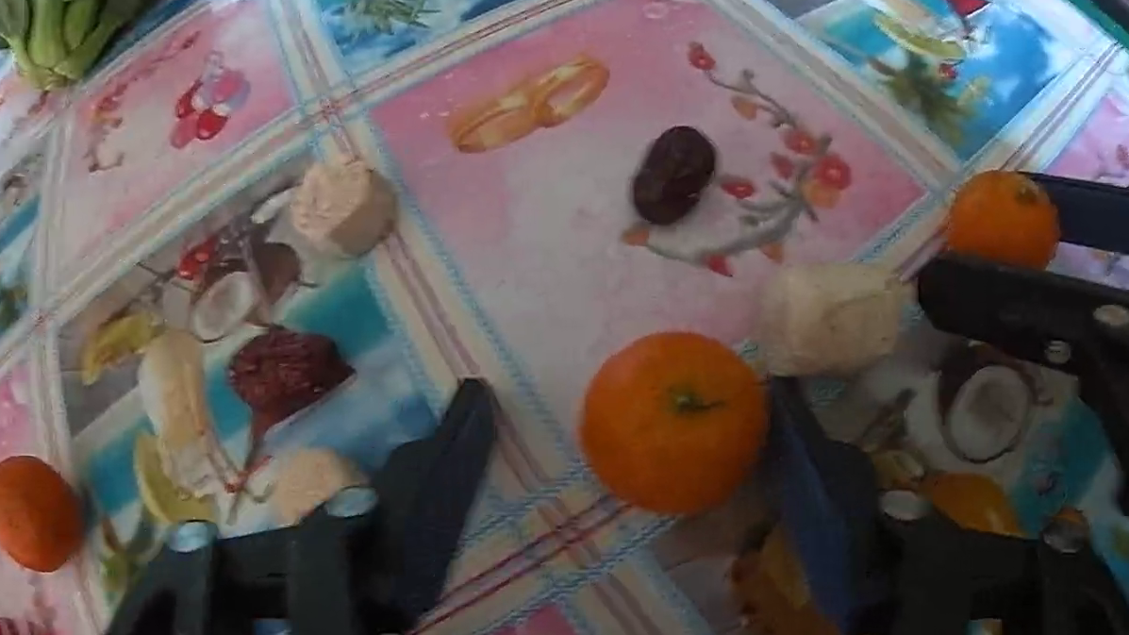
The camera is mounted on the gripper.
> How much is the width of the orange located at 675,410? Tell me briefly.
To fit around the orange located at 675,410, the fingers should spread 1.3 inches.
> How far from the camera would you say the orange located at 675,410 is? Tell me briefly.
In this image, the depth of the orange located at 675,410 is roughly 3.7 inches.
